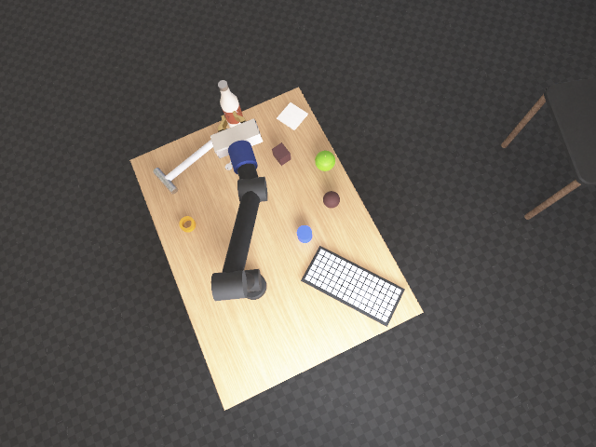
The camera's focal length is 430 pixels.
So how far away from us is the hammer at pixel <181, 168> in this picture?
1.48 meters.
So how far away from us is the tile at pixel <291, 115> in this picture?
1.54 meters.
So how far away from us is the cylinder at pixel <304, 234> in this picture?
1.37 meters.
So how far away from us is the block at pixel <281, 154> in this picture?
1.45 meters.
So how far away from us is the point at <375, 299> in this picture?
1.32 meters.
